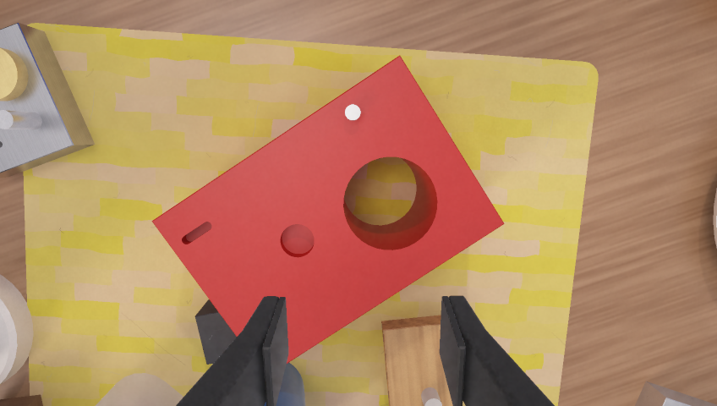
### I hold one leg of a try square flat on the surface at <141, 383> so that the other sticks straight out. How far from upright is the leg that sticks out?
90°

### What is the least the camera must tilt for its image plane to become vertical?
82°

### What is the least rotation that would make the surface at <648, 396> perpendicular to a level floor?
0°

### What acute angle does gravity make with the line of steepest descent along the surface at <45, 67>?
0°

